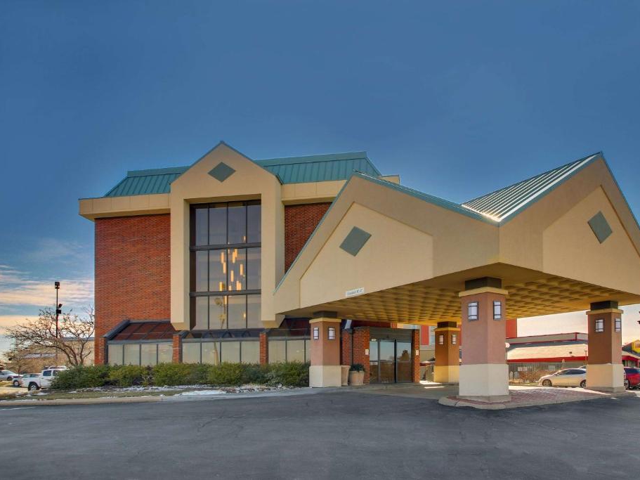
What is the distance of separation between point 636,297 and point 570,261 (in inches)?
286

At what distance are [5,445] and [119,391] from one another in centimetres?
1561

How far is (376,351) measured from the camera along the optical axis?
30.9 m

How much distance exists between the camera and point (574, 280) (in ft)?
59.5

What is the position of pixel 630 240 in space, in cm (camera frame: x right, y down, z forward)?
(1194, 3, 2182)

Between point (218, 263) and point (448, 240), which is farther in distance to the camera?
point (218, 263)

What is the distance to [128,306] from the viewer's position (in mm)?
35933

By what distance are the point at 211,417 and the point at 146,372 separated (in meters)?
15.7

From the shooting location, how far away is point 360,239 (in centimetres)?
2150

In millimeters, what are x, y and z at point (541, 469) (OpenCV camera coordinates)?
(3522, 3645, 9039)

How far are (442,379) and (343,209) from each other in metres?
16.0

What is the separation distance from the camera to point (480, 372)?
17481 millimetres

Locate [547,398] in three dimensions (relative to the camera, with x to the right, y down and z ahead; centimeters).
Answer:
(772, 536, 1933)

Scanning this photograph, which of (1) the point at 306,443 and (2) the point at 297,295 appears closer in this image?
(1) the point at 306,443

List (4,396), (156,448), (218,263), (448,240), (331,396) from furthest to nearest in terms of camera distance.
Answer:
(218,263), (4,396), (331,396), (448,240), (156,448)

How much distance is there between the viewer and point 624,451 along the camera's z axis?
10.5m

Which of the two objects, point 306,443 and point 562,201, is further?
point 562,201

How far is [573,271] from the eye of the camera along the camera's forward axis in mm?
18019

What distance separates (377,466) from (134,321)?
29.0 metres

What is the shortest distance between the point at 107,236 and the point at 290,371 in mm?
16598

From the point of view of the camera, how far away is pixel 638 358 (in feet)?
156

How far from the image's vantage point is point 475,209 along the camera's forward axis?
19.5m

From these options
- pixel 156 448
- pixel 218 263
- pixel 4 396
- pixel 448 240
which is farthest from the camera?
pixel 218 263
